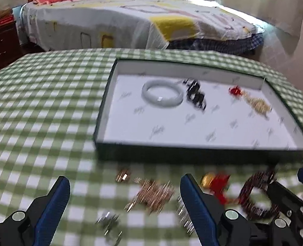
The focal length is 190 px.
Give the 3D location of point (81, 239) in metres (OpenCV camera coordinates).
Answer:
(-0.060, 0.105, 0.131)

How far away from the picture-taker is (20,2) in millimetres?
1374

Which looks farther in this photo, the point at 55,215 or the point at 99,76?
the point at 99,76

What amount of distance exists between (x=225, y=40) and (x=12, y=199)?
42.30 inches

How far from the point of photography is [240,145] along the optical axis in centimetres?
23.9

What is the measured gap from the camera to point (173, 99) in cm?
28.5

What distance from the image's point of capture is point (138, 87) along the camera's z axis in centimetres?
31.4

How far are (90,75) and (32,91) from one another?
0.393 feet

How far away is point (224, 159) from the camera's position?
20.1 cm

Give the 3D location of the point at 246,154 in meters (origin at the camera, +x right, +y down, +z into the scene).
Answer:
(0.113, 0.035, 0.195)

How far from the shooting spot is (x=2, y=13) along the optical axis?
119.5cm

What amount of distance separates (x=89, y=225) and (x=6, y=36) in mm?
2100

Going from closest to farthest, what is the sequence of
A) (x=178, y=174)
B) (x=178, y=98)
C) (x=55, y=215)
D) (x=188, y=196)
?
(x=55, y=215)
(x=188, y=196)
(x=178, y=174)
(x=178, y=98)

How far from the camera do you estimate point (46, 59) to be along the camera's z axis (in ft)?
1.35

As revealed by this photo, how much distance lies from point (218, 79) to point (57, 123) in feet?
1.02

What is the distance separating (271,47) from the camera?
1368 mm

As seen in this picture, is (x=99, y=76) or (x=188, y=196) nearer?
(x=188, y=196)
